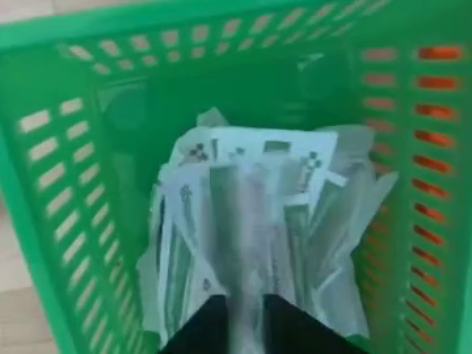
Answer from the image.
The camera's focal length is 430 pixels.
Q1. Which image half, left or right, should the arm drop a lid in so it is on the other side from the part of the green tray at 42,203?
A1. Right

Q2. If this photo were cropped to just its left half, would most of the green tray at 42,203 survive the crop?
A2. Yes

